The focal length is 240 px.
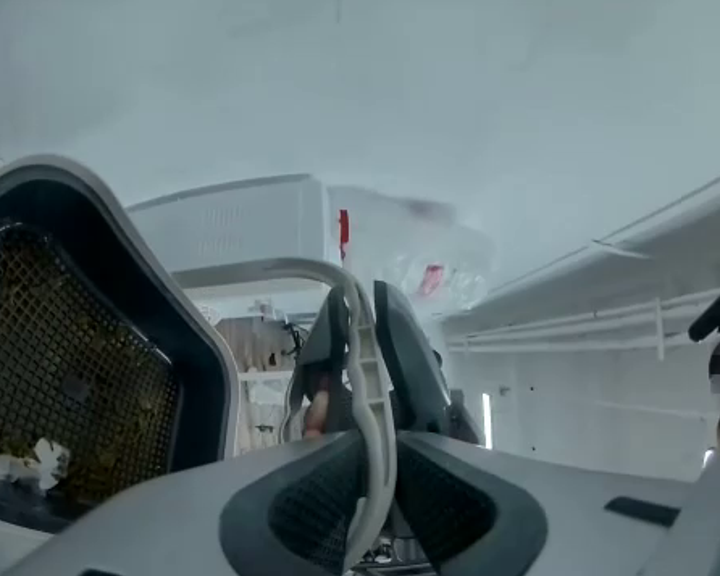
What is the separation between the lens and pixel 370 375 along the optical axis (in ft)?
0.351

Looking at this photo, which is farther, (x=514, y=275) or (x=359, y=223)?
(x=514, y=275)

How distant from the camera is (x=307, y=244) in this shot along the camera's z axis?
20.43 inches

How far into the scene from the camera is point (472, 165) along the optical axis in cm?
51.3

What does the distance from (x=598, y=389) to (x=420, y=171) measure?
305.5 centimetres

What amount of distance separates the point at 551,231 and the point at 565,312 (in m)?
1.392

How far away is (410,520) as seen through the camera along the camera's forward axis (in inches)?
3.05

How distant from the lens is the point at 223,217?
53.6 centimetres

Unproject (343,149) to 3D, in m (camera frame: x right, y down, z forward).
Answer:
(-0.037, -0.288, 0.479)

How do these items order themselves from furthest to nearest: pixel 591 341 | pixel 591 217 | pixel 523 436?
pixel 523 436
pixel 591 341
pixel 591 217

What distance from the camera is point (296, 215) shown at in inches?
21.11

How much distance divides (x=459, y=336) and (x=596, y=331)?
240.5 cm

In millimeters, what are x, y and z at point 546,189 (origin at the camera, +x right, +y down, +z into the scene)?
(514, -292, 564)

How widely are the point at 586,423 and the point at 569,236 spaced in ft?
8.771

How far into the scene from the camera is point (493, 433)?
3441 millimetres

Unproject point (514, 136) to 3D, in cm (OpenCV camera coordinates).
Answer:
(30.5, -31.9, 40.9)

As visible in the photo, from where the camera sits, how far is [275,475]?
63 mm

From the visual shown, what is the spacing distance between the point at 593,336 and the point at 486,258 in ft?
4.917

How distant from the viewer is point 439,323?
13.194ft

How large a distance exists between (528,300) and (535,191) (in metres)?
1.974

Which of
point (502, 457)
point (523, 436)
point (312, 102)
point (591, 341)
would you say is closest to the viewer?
point (502, 457)

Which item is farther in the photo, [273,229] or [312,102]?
[273,229]

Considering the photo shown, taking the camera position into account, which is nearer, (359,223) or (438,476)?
(438,476)
